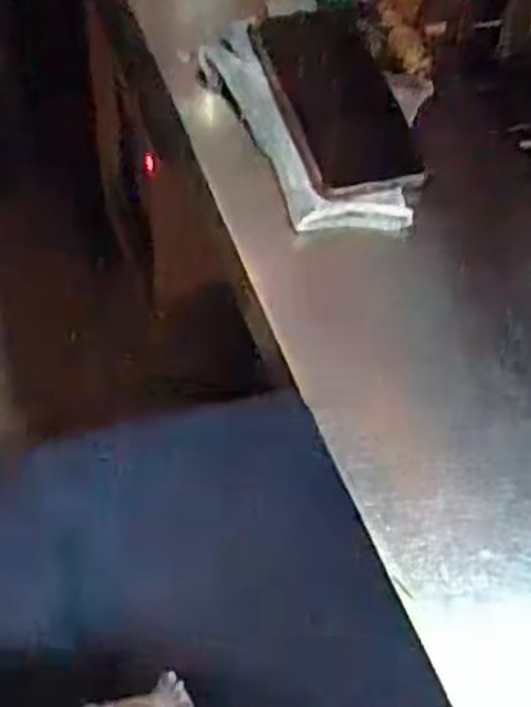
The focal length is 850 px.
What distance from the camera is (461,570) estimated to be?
0.472 meters

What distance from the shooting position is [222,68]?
620 millimetres

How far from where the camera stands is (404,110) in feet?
2.032

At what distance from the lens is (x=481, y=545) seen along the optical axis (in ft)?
1.582

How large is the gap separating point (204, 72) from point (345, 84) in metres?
0.102

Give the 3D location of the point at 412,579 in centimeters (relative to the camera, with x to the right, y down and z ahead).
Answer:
(8.1, 12.4, 46.6)

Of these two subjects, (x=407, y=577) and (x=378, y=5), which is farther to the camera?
(x=378, y=5)

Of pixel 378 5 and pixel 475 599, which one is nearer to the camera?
pixel 475 599

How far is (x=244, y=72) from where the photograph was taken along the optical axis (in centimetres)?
62.0

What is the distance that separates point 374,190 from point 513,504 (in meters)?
0.222

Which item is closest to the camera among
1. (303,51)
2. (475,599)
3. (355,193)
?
(475,599)

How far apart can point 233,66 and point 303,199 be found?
130mm

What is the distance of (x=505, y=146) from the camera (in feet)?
2.039

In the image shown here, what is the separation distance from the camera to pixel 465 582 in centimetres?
46.9

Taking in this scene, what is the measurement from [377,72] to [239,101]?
0.106 m

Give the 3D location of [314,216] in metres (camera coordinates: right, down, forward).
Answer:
(0.031, -0.088, 0.561)

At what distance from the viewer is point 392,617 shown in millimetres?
444

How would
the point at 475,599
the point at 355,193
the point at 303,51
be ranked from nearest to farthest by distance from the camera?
1. the point at 475,599
2. the point at 355,193
3. the point at 303,51

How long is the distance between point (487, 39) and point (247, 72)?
0.565 feet

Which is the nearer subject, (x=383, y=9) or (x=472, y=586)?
(x=472, y=586)

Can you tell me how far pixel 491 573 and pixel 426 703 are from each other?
0.277ft

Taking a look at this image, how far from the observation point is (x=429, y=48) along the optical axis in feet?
2.089

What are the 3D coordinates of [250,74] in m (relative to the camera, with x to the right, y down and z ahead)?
(-0.011, -0.198, 0.620)
